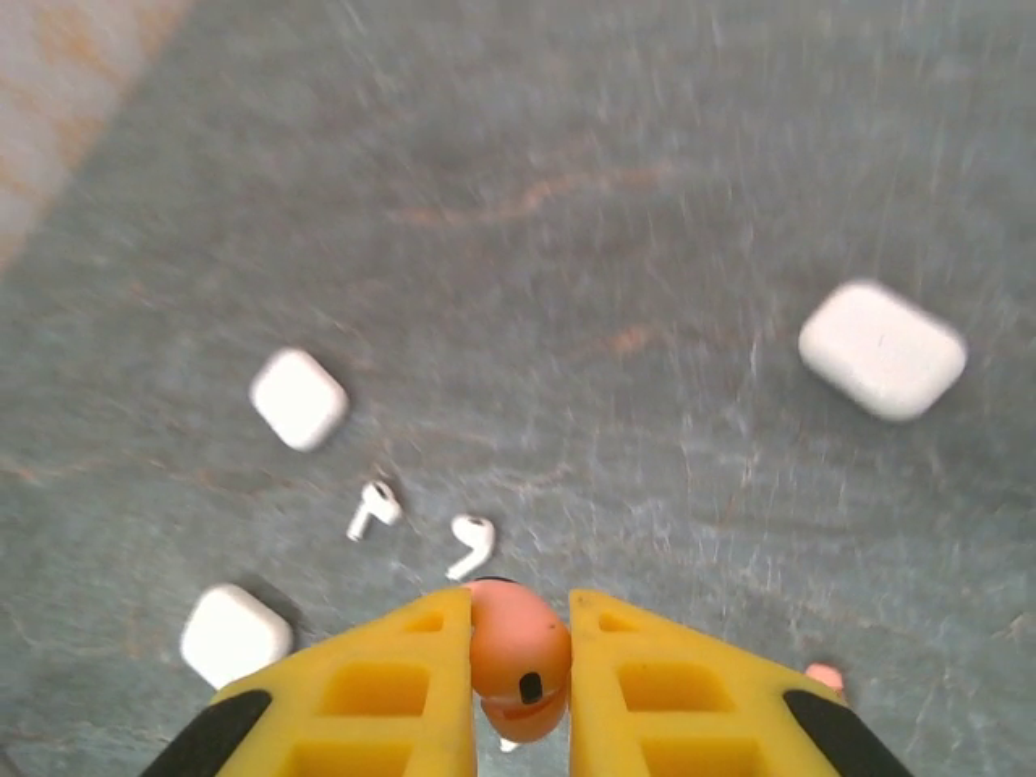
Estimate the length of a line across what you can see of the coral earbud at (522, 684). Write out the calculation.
Real span ≈ 2.2 cm
Edges: (516, 581), (526, 741)
Span in pixels = √((526 − 516)² + (741 − 581)²) = 160 px
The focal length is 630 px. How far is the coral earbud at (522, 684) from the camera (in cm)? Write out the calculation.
Distance from the camera = focal length × real span ÷ span in pixels = 630 × 2.2 ÷ 160 = 8.7 cm
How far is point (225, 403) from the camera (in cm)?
40.0
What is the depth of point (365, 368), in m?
0.37
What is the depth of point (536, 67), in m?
0.41
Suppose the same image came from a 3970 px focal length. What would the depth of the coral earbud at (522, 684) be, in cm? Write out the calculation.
Distance from the camera = focal length × real span ÷ span in pixels = 3970 × 2.2 ÷ 160 = 54.6 cm
